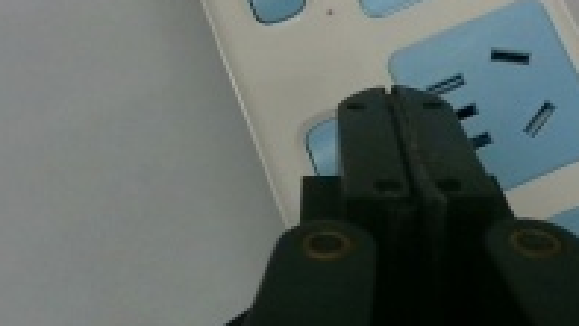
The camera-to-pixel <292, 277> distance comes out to three inches.
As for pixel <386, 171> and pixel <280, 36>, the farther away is pixel <280, 36>.
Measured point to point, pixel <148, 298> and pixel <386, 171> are four inches apart.
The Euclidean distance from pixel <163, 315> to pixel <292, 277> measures four inches.
